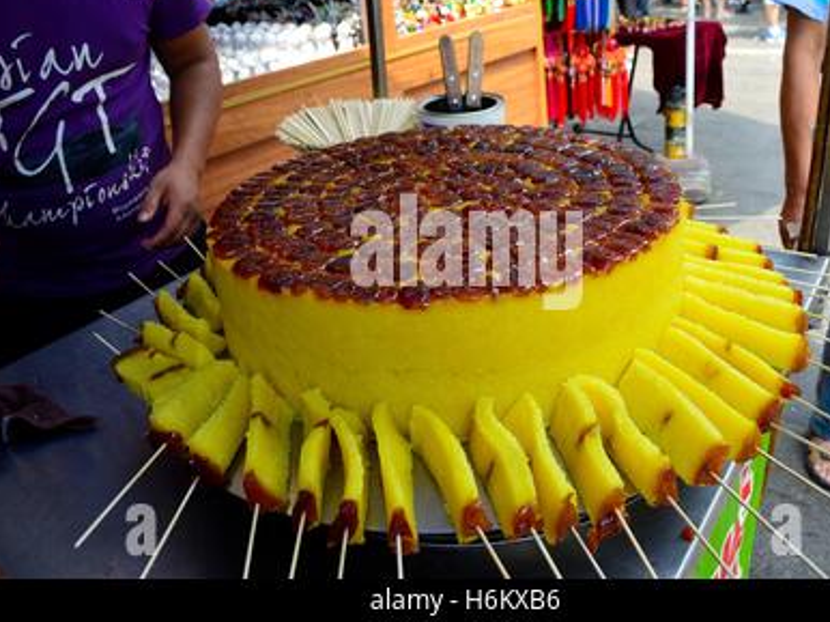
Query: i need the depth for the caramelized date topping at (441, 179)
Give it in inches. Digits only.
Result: 53.1
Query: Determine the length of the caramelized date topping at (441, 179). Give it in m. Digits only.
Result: 0.530
